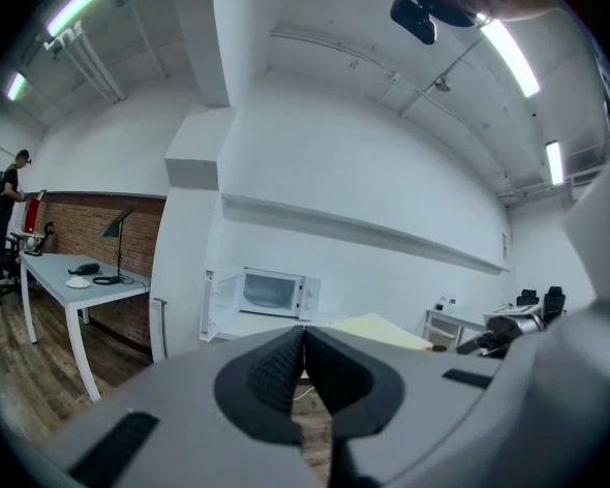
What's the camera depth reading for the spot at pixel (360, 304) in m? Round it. Roughly 1.3 m from the viewpoint.
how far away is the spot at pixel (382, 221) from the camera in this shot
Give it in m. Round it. The depth is 1.2 m.
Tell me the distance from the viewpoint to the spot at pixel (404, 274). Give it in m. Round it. Around 1.4 m.
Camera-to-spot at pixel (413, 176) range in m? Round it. That's 1.3 m.
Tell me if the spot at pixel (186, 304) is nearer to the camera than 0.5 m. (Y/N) N
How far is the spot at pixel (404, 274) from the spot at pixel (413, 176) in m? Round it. Somewhere around 1.0 m.
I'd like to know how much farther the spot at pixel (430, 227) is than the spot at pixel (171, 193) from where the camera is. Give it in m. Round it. Looks like 0.4 m.
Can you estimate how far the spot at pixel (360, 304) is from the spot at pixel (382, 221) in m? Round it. Around 0.7 m.
